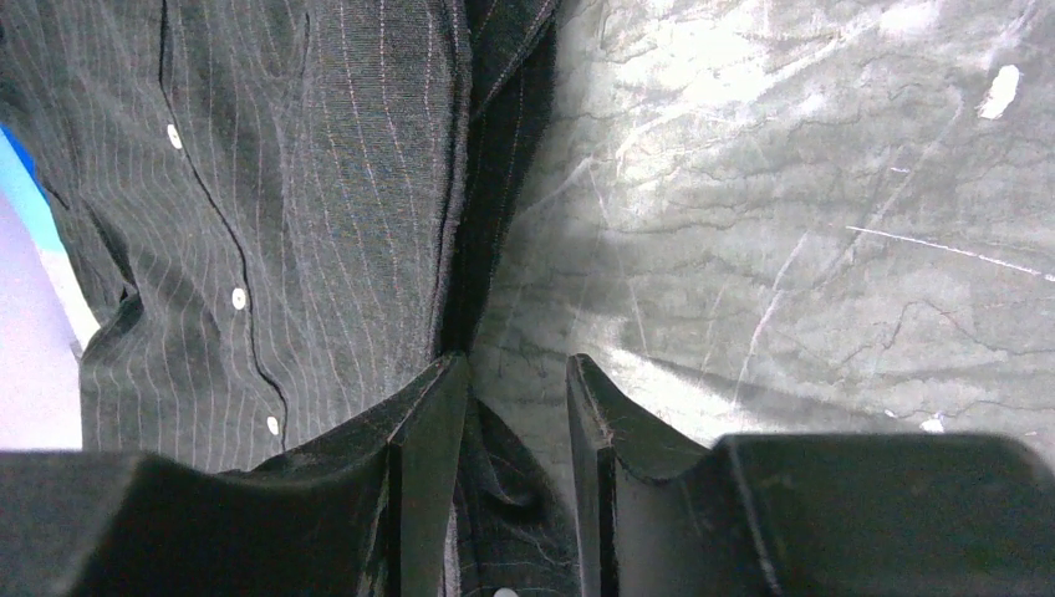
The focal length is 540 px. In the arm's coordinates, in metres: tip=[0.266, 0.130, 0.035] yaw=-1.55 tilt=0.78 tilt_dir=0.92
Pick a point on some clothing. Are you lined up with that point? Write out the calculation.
Clothing: at (357, 112)
Going straight down, the gripper lands at: (570, 329)
Error right in the image ≈ -0.044 m
Error up in the image ≈ 0.065 m
Image right, in the arm's axes = (cos(yaw), sin(yaw)) = (cos(-1.55), sin(-1.55)) = (0.021, -1.000)
Image up, in the arm's axes = (-sin(yaw), cos(yaw)) = (1.000, 0.021)
Move = error right × image right + error up × image up = -0.044 × (0.021, -1.000) + 0.065 × (1.000, 0.021) = (0.064, 0.045) m
Goal = tip + move = (0.266, 0.130) + (0.064, 0.045) = (0.330, 0.175) m
Length of the move = √(0.064² + 0.045²) = 0.078 m
Lined up (within 0.02 m)? 0.078 ≥ 0.02, so no
